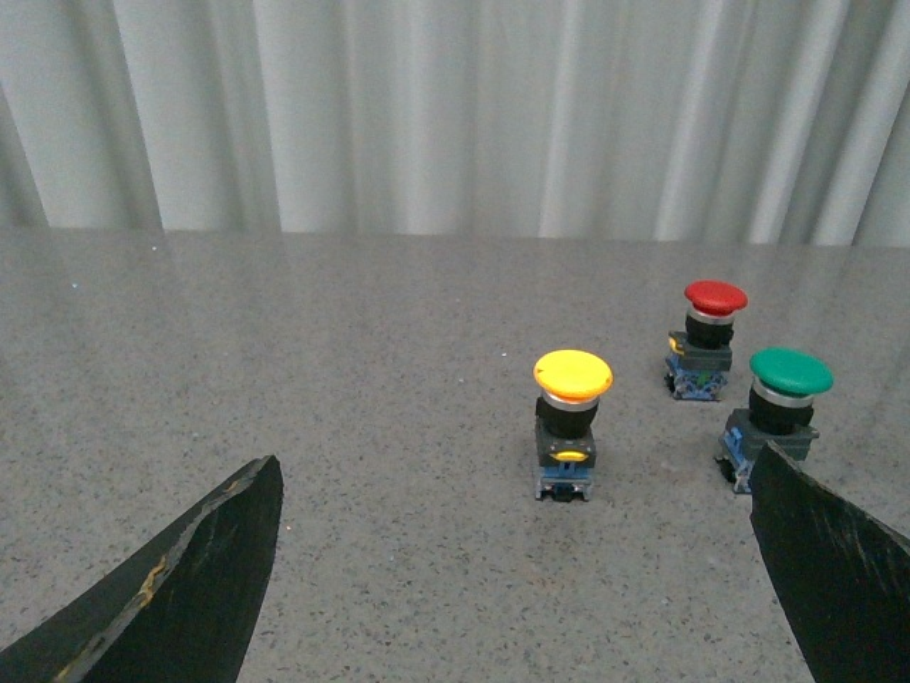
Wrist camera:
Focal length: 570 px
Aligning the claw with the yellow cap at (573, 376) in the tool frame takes 5.0cm to the right and 8.3cm down.
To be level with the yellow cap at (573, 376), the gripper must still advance 16.0cm.
